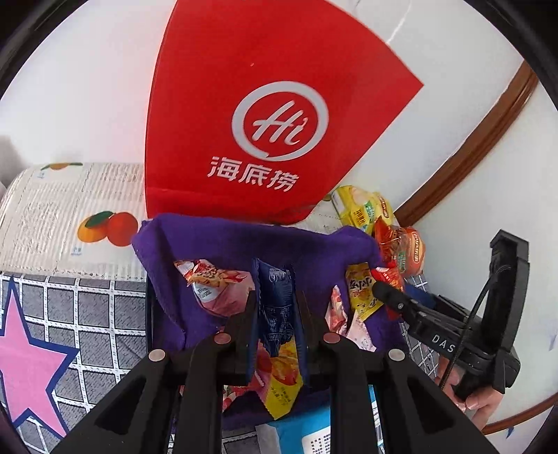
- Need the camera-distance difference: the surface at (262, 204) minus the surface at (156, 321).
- 0.095 metres.
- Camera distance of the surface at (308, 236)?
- 0.284 metres.
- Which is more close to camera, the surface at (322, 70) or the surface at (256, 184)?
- The surface at (322, 70).
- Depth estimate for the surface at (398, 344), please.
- 0.257 metres.
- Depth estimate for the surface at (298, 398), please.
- 0.161 metres.
